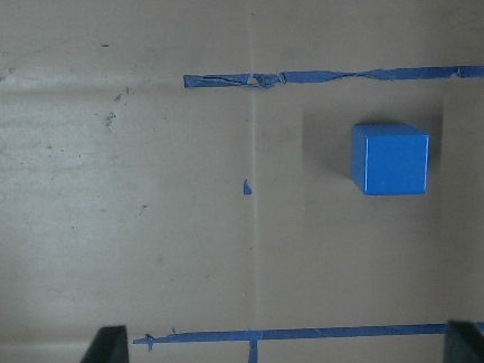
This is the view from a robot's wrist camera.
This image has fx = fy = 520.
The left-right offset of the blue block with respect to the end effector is 10 cm to the right.
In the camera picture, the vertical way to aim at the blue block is up.
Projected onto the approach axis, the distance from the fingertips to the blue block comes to 25 cm.
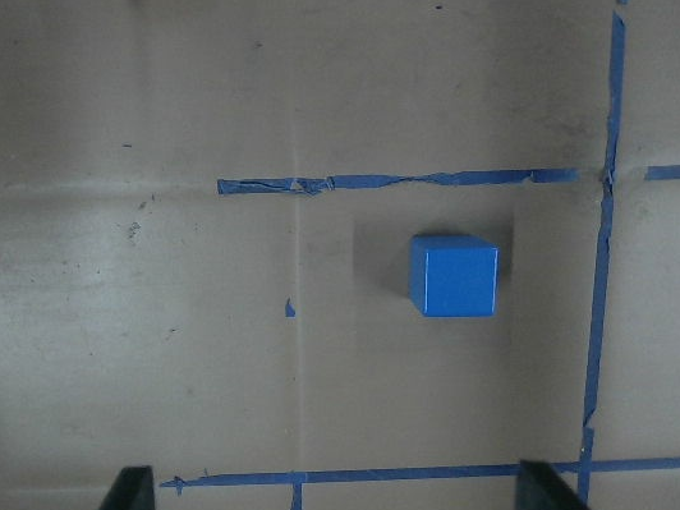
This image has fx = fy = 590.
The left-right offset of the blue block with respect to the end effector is 10 cm to the right.
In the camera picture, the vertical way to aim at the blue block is up.
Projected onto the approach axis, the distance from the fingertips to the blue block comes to 25 cm.
